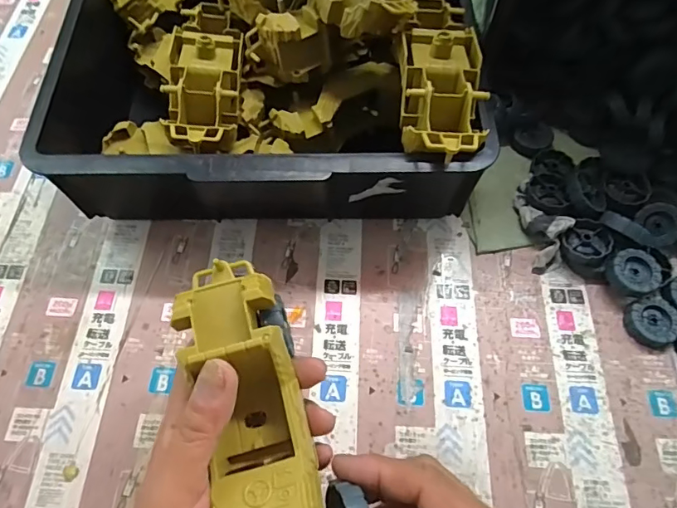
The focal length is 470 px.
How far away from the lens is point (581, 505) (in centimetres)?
32.6

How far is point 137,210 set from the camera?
0.424 m

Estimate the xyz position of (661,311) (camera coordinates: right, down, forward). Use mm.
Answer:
(260, 46, 377)

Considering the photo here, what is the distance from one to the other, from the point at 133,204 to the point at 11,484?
231 millimetres

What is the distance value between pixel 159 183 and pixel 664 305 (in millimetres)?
435

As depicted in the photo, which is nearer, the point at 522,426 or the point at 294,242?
the point at 522,426

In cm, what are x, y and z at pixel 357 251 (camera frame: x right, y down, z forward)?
(1.6, -0.2, 41.3)

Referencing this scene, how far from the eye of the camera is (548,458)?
0.339m

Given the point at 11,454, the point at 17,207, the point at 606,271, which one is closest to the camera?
the point at 11,454

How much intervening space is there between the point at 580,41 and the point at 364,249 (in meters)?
0.278

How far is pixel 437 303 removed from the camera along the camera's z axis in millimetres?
393

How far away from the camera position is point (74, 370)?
0.365 metres

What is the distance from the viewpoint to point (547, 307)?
15.39 inches

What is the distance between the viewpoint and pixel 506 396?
1.179 ft

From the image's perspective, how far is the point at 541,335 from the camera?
1.248 ft

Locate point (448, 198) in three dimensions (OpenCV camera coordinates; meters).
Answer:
(0.095, -0.048, 0.404)

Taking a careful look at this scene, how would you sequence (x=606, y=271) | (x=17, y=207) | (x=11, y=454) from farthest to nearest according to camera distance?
(x=17, y=207)
(x=606, y=271)
(x=11, y=454)

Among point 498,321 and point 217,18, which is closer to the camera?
point 498,321

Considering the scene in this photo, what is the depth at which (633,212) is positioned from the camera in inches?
16.01

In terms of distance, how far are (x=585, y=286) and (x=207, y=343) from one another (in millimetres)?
320

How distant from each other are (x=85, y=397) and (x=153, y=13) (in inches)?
13.30

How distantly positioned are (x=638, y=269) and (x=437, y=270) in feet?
0.524

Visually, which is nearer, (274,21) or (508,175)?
(274,21)
